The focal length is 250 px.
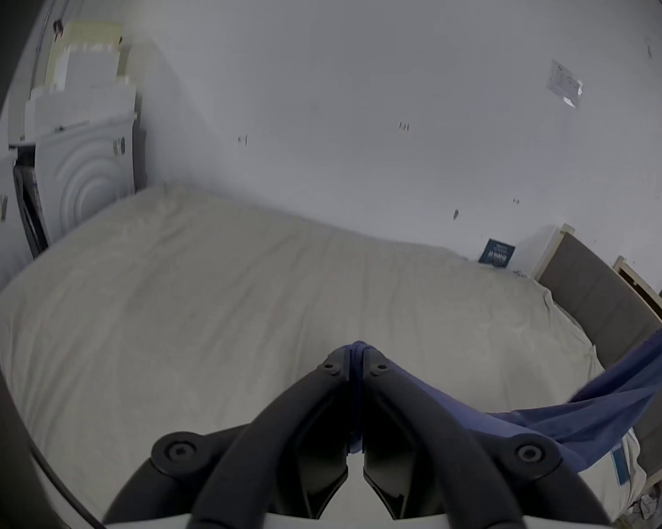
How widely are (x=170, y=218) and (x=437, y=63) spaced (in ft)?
3.77

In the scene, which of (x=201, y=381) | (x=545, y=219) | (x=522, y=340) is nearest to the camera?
(x=201, y=381)

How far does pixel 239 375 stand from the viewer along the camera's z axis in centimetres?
41.8

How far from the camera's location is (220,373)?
1.346 ft

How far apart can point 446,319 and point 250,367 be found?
1.750ft

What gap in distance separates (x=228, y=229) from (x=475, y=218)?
1.02 metres

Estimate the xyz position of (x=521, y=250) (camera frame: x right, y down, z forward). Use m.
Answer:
(0.967, -0.053, 1.003)

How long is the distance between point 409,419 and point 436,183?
101.8 centimetres

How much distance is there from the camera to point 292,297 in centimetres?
61.8

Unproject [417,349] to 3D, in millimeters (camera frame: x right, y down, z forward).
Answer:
(204, 209, 547)

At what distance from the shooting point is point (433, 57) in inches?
25.23

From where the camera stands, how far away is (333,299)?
64.5cm

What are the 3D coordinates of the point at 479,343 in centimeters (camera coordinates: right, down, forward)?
(40.8, 23.0, 58.3)

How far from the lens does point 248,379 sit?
416 millimetres

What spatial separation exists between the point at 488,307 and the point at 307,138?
3.065 ft

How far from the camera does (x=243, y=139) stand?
929 millimetres

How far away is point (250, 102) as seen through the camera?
0.84 m

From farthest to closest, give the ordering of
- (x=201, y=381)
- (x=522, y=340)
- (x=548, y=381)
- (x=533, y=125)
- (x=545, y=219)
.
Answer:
(x=545, y=219)
(x=533, y=125)
(x=522, y=340)
(x=548, y=381)
(x=201, y=381)

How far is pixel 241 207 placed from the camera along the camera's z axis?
97.8cm

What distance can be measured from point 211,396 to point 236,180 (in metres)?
0.93

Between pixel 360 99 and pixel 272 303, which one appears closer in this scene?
pixel 272 303

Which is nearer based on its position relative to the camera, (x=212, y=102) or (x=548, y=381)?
(x=548, y=381)

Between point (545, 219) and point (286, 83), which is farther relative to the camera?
point (545, 219)
